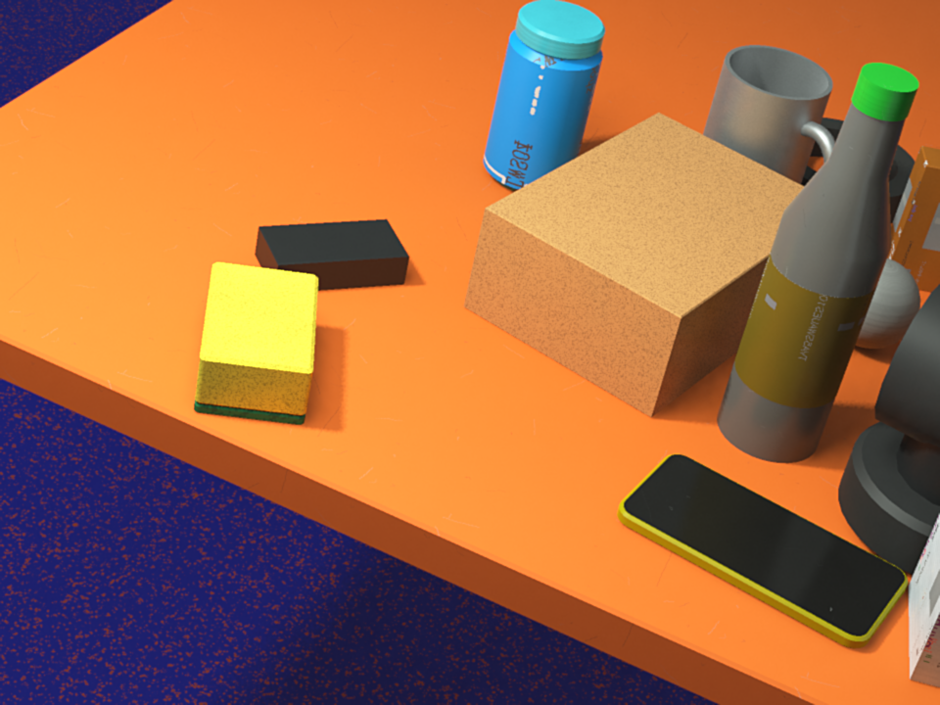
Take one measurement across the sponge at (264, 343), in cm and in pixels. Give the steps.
Actual span ≈ 5.9 cm
Edges: (203, 336), (314, 350)
Apparent span = √((314 - 203)² + (350 - 336)²) = 112 px
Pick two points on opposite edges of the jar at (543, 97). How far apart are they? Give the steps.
Actual span ≈ 6.0 cm
Edges: (499, 87), (589, 108)
Apparent span = √((589 - 499)² + (108 - 87)²) = 92 px
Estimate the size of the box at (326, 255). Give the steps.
Actual span ≈ 8.8 cm
Edges: (258, 260), (406, 251)
Apparent span = √((406 - 258)² + (260 - 251)²) = 148 px
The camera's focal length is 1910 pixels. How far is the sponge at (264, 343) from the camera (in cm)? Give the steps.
Depth = focal length · actual span / apparent span = 1910 · 5.9 / 112 = 100.6 cm
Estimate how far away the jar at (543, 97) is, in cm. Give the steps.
Depth = focal length · actual span / apparent span = 1910 · 6.0 / 92 = 124.6 cm
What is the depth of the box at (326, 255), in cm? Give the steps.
Depth = focal length · actual span / apparent span = 1910 · 8.8 / 148 = 113.6 cm
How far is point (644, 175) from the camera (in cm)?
116.8
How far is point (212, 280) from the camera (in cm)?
105.6
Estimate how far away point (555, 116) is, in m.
1.224
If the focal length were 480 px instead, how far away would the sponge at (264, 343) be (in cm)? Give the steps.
Depth = focal length · actual span / apparent span = 480 · 5.9 / 112 = 25.3 cm
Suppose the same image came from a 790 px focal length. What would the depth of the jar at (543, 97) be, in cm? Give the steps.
Depth = focal length · actual span / apparent span = 790 · 6.0 / 92 = 51.5 cm
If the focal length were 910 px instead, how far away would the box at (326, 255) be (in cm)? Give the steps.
Depth = focal length · actual span / apparent span = 910 · 8.8 / 148 = 54.1 cm
